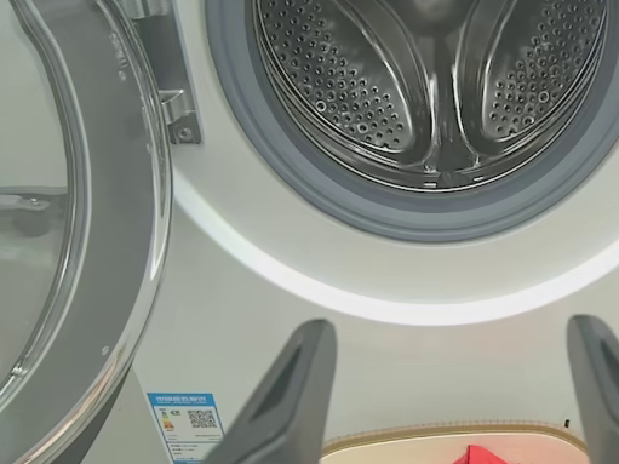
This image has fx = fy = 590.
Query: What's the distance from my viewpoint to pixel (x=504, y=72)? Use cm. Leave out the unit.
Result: 47.4
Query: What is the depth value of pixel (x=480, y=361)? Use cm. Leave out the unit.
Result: 53.0
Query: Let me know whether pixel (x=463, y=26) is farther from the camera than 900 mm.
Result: No
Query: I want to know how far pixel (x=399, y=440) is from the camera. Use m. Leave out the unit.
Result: 0.504
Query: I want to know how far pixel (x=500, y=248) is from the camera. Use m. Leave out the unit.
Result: 0.483
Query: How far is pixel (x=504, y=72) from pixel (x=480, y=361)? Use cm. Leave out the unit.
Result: 26.2
